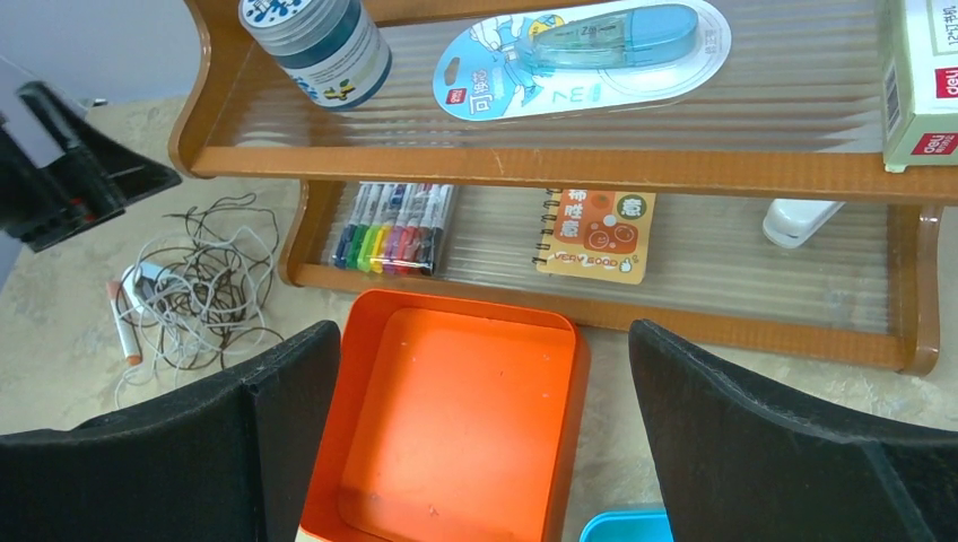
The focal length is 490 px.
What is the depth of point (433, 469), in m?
0.383
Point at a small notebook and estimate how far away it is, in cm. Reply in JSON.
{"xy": [593, 247], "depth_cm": 37.3}
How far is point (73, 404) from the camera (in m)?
0.538
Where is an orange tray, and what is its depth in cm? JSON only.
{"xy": [447, 456], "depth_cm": 38.3}
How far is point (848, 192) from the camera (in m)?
0.208
